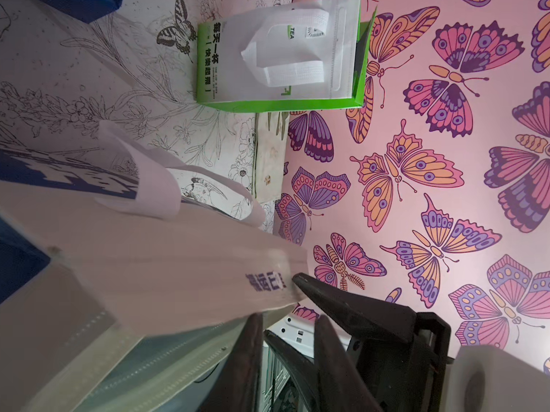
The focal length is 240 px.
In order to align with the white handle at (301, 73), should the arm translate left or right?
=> I'd say right.
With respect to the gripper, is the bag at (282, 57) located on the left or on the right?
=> Left, judging by the image.
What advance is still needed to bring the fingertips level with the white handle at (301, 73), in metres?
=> Approx. 0.280 metres.
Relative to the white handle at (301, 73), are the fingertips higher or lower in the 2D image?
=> The fingertips are lower in the 2D image.
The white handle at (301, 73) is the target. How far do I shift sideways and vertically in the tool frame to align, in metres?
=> You'd move 0.014 metres to the right and 0.073 metres up.
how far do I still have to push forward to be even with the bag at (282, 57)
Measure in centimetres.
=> Approximately 31.8 centimetres.
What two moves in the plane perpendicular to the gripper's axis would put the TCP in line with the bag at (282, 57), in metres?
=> To center the bag at (282, 57) on the tool axis, the gripper moves 0.012 metres to the left and 0.089 metres up.
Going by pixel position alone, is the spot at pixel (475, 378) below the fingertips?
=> Yes.
